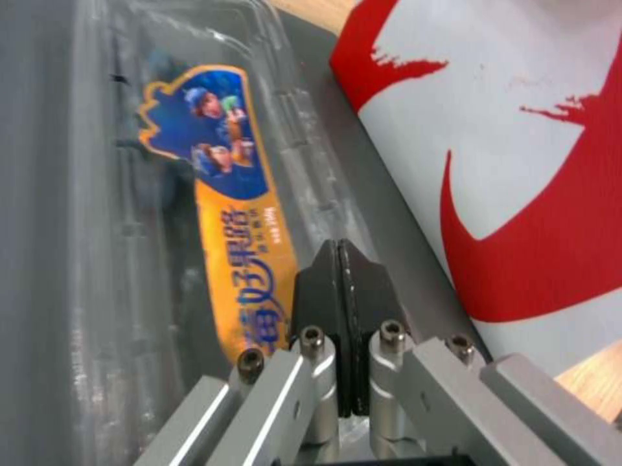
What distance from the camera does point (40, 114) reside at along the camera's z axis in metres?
0.14

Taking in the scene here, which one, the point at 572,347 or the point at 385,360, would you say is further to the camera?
the point at 572,347

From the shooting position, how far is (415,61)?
0.24 meters

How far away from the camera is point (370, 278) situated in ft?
0.40

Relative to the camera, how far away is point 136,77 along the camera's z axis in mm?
188

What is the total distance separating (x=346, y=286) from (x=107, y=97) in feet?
0.52

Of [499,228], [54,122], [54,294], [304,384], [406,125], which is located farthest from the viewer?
[406,125]

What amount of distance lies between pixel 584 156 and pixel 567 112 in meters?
0.02

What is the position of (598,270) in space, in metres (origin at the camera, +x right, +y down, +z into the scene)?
(0.150, 0.011, 0.167)

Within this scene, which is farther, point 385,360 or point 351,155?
point 351,155

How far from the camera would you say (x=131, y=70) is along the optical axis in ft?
0.62

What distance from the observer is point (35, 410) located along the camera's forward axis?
0.314 feet

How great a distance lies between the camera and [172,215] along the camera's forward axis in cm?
16.2

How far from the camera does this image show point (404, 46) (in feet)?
0.82

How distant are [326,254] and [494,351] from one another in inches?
5.93

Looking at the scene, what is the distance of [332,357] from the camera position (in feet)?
0.31

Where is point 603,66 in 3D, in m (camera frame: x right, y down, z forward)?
(0.142, -0.066, 0.157)

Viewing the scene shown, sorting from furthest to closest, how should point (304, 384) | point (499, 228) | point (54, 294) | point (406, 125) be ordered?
point (406, 125) > point (499, 228) > point (54, 294) > point (304, 384)

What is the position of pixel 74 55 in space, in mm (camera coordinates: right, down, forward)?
(-133, -77, 171)

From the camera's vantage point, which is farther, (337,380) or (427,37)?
(427,37)

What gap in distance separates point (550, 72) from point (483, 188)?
0.06 metres

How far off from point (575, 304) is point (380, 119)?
0.17m

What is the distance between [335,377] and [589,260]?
0.523ft
